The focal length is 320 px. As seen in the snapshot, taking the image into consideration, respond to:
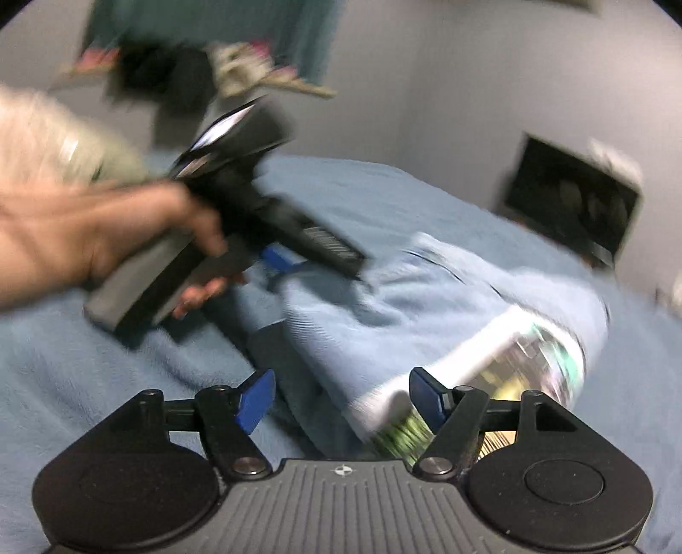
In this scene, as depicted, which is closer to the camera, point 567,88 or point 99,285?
point 99,285

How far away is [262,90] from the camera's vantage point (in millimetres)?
1916

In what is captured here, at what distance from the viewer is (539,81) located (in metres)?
1.506

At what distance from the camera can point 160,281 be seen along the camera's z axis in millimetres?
214

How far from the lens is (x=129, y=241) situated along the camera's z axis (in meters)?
0.203

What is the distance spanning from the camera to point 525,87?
1.595 meters

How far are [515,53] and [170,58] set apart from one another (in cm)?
244.8

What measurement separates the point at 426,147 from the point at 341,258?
241.8 cm

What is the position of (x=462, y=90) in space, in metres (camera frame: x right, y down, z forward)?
(0.853, -1.555, 1.916)

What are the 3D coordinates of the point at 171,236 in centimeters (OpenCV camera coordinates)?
(-13.9, -4.8, 21.9)

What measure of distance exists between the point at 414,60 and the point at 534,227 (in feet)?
5.657

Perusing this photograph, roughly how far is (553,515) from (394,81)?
2.841 metres

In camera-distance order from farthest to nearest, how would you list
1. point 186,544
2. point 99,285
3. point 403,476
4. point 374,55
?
point 374,55 → point 99,285 → point 403,476 → point 186,544

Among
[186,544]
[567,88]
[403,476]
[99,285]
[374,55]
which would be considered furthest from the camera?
[374,55]

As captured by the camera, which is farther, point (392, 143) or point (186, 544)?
point (392, 143)

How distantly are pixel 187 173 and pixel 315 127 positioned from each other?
2316 millimetres

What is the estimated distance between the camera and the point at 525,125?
66.86 inches

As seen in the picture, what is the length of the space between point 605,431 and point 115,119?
2868mm

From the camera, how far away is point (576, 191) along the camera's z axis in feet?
4.922

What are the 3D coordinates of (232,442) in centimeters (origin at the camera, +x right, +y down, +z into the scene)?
(-2.7, 3.4, 6.6)

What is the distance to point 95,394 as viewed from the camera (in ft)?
0.600

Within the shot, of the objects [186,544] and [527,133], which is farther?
[527,133]

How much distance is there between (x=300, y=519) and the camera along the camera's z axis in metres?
0.043
